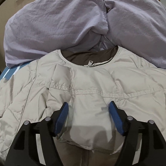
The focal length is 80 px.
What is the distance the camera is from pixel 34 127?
0.216 ft

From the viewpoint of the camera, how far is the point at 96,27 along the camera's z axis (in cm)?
19.1

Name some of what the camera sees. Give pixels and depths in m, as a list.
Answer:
- sleeve (89, 112): 0.105 m
- beige puffer jacket (140, 92): 0.114 m

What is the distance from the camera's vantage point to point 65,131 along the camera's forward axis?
9.8cm

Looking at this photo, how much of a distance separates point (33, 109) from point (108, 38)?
29.9 cm

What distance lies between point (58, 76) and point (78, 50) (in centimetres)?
16.9

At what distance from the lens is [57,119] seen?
7.6cm

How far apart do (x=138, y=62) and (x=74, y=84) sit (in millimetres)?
193

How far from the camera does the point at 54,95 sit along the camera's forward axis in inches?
5.01

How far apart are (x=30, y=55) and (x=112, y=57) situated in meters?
0.33

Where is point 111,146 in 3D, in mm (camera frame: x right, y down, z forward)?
(36, 87, 74)

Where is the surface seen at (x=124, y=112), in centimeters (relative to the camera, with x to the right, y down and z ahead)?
(5.0, 3.7, 7.9)

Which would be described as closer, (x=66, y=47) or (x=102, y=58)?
(x=102, y=58)

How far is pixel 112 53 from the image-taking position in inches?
8.24

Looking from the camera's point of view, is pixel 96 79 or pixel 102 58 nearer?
pixel 96 79

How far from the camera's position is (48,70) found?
7.02 inches

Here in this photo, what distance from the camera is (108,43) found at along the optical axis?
0.24 m

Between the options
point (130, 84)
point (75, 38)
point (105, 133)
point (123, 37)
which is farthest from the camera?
point (75, 38)
